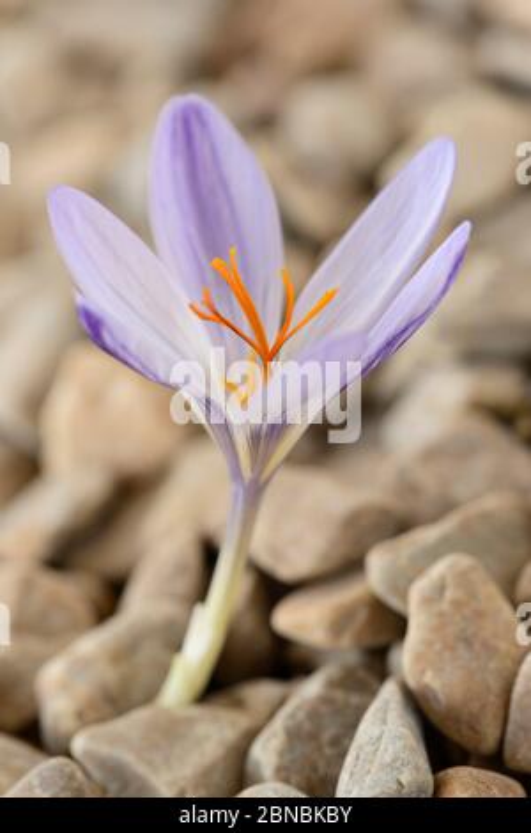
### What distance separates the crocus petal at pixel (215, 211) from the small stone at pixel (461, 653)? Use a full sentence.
The vector from the crocus petal at pixel (215, 211) to the small stone at pixel (461, 653) has a length of 6.8cm.

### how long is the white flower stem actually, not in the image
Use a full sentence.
Measured along its longest side, the white flower stem is about 3.2cm.

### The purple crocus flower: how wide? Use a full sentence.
The real-world width of the purple crocus flower is close to 4.6cm.

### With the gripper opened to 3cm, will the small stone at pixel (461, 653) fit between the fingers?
yes

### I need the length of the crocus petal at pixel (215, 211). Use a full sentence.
From one end to the other, the crocus petal at pixel (215, 211) is roughly 3.5cm.

